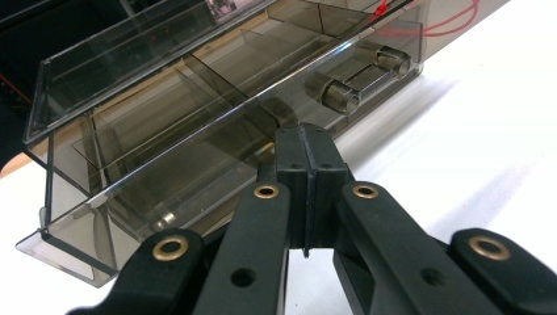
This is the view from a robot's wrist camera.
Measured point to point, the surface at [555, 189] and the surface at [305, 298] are 0.138 m apart.
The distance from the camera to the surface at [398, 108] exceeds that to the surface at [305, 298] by 0.073 m.
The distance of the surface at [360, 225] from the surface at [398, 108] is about 0.175 m.
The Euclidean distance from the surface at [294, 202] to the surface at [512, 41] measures 0.261 m.
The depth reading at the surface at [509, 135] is 0.172 m.
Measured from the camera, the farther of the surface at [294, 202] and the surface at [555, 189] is the surface at [555, 189].
